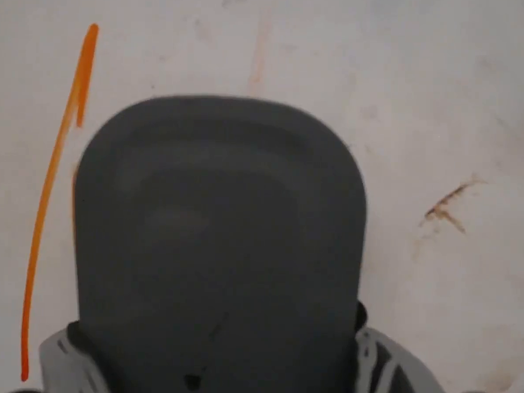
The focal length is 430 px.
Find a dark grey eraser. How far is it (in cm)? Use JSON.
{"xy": [218, 238], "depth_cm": 8.6}
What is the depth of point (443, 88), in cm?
8.7
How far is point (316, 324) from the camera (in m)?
0.09
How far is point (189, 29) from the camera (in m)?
0.09
